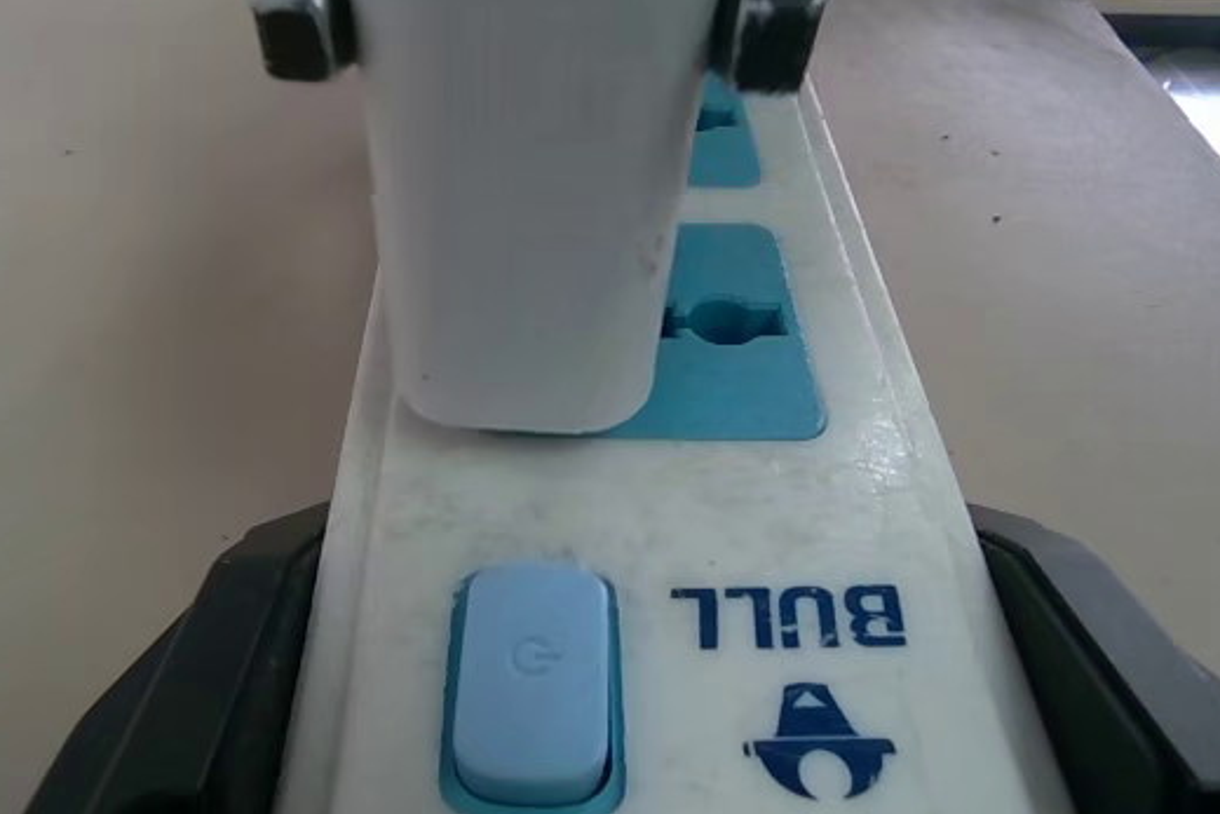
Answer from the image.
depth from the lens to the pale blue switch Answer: about 7.0 centimetres
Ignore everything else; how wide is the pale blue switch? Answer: about 1.2 centimetres
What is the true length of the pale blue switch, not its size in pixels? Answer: about 1.9 centimetres
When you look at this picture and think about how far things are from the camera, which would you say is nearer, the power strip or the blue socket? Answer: the power strip
